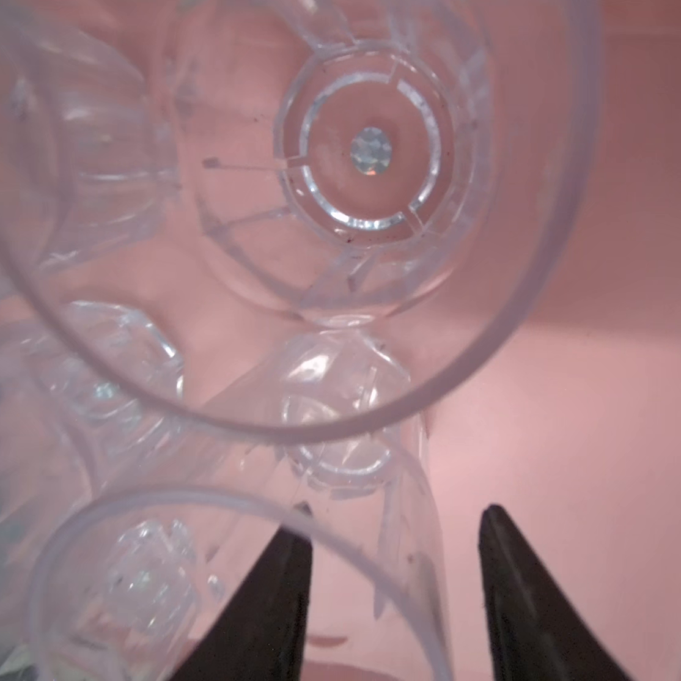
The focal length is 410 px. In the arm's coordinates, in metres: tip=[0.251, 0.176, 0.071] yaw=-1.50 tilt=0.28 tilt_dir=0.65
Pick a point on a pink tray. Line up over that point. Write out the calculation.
Pink tray: at (628, 425)
Spot straight below the gripper: (415, 397)
Error right in the image ~ 0.076 m
Error up in the image ~ -0.005 m
Image right, in the arm's axes = (cos(yaw), sin(yaw)) = (cos(-1.50), sin(-1.50)) = (0.071, -0.997)
Image up, in the arm's axes = (-sin(yaw), cos(yaw)) = (0.997, 0.071)
Move = error right * image right + error up * image up = 0.076 * (0.071, -0.997) + (-0.005) * (0.997, 0.071) = (0.000, -0.076) m
Target = tip + move = (0.251, 0.176) + (0.000, -0.076) = (0.251, 0.100) m
Distance to move = sqrt(0.000**2 + (-0.076)**2) = 0.076 m
Lined up before moving (within 0.02 m)? 0.076 >= 0.02, so no
